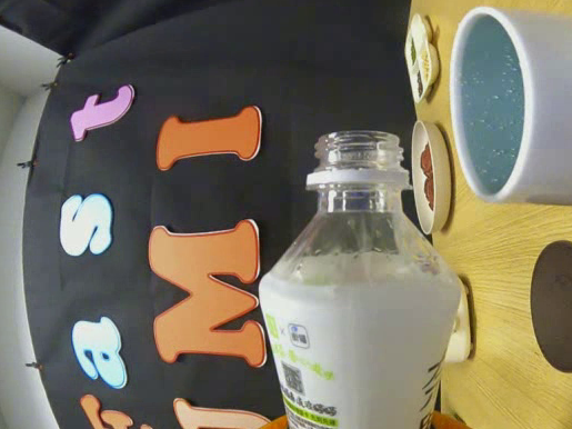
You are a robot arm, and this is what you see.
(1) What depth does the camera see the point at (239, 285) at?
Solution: 74.5 centimeters.
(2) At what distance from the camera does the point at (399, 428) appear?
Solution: It's roughly 8.2 centimeters from the lens.
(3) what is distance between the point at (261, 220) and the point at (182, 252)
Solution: Somewhere around 20.1 centimeters.
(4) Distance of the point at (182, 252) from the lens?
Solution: Roughly 79.6 centimeters.
